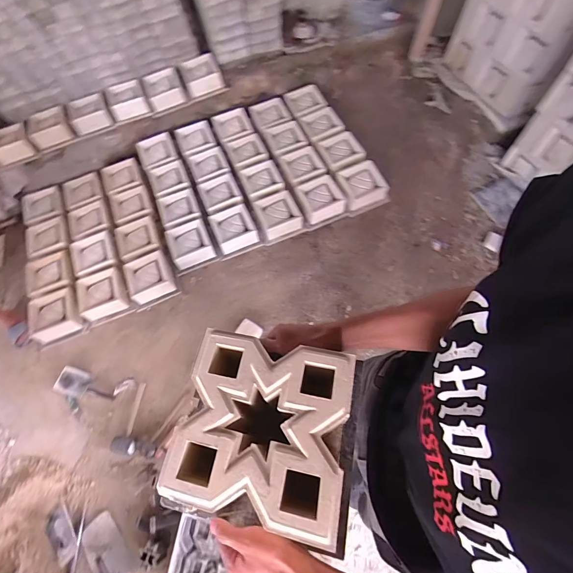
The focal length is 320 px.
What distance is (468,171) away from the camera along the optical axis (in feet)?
6.796

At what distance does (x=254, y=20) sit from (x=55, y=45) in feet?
3.598

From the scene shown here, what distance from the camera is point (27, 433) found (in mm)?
1402

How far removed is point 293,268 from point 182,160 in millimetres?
950

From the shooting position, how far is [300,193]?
1820mm

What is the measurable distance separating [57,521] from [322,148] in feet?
7.179

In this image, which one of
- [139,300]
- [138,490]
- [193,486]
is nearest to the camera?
[193,486]

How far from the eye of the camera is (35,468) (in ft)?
4.359

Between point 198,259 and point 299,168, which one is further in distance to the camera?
point 299,168

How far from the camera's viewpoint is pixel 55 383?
4.710 feet

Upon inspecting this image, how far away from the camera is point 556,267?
20.7 centimetres

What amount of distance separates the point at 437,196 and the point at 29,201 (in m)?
2.507

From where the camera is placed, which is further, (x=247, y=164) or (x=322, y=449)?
(x=247, y=164)

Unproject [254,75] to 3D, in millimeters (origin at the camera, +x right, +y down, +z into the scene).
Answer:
(-209, -1365, 2041)

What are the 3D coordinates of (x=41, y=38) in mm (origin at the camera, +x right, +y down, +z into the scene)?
(-1279, -1296, 1578)

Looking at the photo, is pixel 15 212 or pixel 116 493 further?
pixel 15 212

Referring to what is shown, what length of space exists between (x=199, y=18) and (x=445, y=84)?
1.646 metres

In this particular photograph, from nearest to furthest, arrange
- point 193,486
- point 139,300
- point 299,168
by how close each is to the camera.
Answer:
point 193,486 < point 139,300 < point 299,168

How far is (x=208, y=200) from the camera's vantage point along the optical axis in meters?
1.824

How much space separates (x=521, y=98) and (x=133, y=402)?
9.604 ft

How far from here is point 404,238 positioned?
5.993 ft

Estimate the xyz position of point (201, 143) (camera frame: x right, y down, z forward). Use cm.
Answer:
(-52.4, -88.2, 193.7)

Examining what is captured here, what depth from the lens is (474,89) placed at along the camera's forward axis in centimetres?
223.0
